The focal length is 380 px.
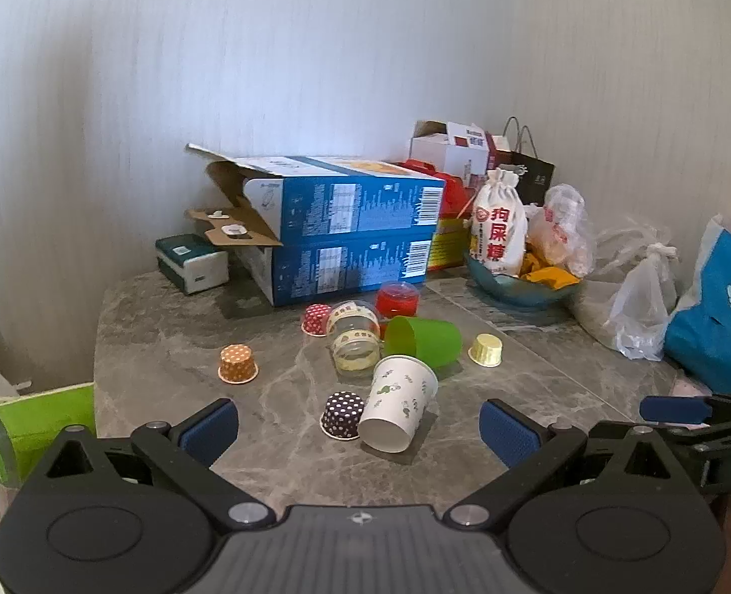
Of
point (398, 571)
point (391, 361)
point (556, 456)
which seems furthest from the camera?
point (391, 361)

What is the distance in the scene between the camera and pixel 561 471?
72 mm

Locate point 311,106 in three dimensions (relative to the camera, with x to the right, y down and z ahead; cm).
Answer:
(-11.6, -41.7, 73.8)

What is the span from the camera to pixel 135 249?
0.648 meters

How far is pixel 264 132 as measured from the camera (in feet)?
2.326

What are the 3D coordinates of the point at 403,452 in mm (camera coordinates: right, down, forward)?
(40, 160, 363)

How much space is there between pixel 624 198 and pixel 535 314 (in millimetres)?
517

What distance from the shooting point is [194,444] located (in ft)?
0.328

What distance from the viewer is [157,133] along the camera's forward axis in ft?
1.908

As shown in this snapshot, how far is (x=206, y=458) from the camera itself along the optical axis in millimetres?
107

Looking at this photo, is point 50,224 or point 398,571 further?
point 50,224

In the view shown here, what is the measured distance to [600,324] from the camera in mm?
596

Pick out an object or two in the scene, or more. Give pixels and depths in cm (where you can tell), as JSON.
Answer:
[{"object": "green plastic cup", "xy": [422, 340], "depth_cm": 44.8}, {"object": "clear taped cup", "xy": [355, 340]}, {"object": "grey marble table", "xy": [167, 341], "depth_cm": 48.0}, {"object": "snack bowl", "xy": [518, 287], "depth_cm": 64.1}, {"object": "red lidded tub", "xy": [397, 299], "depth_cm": 51.9}]

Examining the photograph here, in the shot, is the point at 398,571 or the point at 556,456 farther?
the point at 556,456

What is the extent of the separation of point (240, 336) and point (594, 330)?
2.030ft

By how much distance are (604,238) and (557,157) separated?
42.8 centimetres

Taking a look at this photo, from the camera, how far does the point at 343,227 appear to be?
591 mm

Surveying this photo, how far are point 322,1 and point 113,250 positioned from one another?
0.686 m
